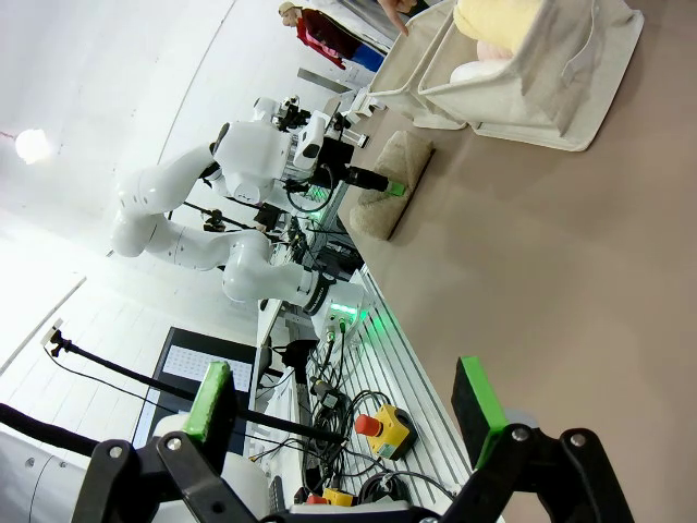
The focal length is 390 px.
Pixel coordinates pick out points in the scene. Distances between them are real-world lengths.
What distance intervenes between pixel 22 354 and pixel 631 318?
3.35 m

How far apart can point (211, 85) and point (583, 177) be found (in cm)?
496.4

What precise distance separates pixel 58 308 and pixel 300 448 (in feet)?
10.07

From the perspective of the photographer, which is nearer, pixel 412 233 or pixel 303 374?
pixel 412 233

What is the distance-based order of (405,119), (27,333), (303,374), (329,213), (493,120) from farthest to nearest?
(27,333) > (329,213) > (303,374) > (405,119) > (493,120)

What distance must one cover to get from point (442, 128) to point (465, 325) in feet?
1.45

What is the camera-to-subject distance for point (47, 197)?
12.806ft

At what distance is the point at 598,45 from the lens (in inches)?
13.11

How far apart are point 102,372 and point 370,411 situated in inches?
101.27

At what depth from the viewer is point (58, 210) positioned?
157.09 inches

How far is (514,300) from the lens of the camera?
1.300 ft

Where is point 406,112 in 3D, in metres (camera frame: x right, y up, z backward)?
(0.126, 0.343, -0.821)

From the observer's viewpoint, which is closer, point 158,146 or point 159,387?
point 159,387

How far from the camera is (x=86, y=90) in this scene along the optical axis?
3.76 meters

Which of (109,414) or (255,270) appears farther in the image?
(109,414)

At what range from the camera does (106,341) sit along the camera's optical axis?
2.90 meters

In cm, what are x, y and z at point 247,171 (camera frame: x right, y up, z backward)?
(-16.8, 16.2, -63.1)

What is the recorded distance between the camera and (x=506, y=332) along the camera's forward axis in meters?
0.39

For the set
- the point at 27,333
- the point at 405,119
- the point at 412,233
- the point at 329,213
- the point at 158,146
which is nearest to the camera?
the point at 412,233

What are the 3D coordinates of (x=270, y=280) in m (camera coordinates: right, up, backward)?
(-0.208, -0.030, -1.037)

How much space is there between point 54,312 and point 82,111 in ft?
8.53

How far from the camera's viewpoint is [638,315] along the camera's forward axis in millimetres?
251

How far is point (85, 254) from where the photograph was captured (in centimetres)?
378.8
